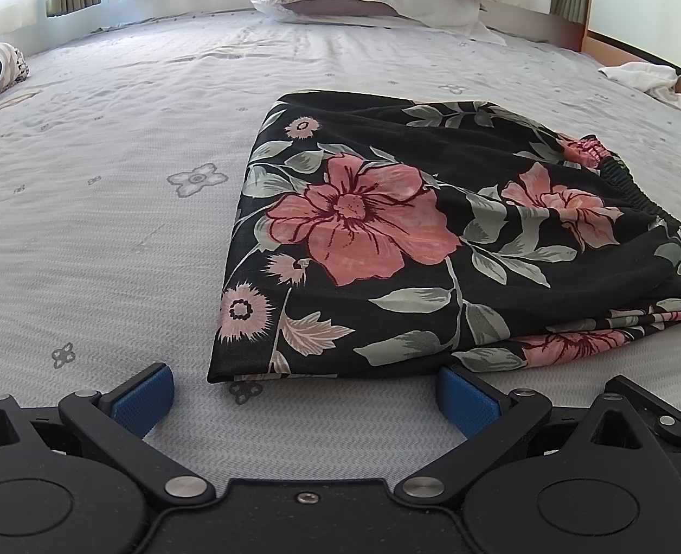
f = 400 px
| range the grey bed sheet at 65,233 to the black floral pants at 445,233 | 230 mm |
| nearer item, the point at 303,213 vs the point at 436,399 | the point at 436,399 |
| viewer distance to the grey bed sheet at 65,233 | 211 mm |
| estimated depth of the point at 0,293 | 167 mm |
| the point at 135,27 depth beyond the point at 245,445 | 1134 mm |
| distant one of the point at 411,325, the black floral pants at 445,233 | the black floral pants at 445,233 |
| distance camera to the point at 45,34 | 1173 mm |
